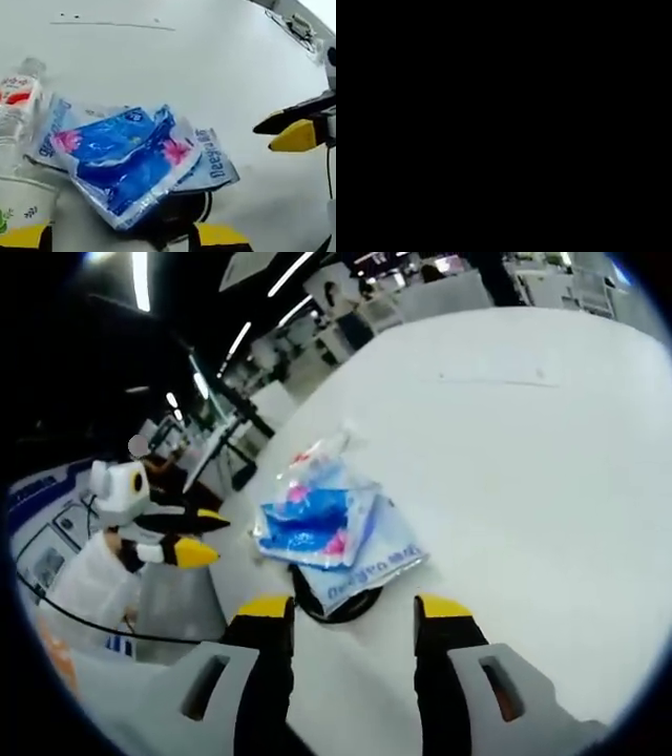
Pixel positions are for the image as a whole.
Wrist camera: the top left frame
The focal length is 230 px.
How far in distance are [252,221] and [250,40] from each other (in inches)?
24.48

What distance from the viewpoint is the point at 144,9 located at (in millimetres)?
557

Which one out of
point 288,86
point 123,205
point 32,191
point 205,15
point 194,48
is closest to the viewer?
point 32,191

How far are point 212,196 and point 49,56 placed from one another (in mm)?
318

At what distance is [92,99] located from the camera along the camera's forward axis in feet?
0.983

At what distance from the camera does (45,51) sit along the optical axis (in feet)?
1.067

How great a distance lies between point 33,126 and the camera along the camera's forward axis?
0.201 meters

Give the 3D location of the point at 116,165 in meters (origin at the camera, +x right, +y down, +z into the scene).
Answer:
(-0.042, 0.032, 0.183)

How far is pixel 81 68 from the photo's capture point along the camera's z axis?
33.1cm

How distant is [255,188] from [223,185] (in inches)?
4.51

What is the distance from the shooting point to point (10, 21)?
345 millimetres

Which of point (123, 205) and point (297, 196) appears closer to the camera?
point (123, 205)

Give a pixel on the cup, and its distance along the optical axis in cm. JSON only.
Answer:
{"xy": [14, 206], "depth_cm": 13.2}

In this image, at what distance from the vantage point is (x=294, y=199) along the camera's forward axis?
340 mm

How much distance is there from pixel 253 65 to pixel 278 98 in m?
0.121

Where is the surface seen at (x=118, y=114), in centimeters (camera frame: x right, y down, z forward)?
(-6.1, -1.5, 28.2)

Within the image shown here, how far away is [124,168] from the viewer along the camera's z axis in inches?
7.63

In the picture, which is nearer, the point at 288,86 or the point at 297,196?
the point at 297,196

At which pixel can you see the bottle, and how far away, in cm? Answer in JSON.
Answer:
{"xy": [9, 112], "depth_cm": 18.2}

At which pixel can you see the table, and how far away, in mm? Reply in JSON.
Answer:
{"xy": [124, 8], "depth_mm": 524}
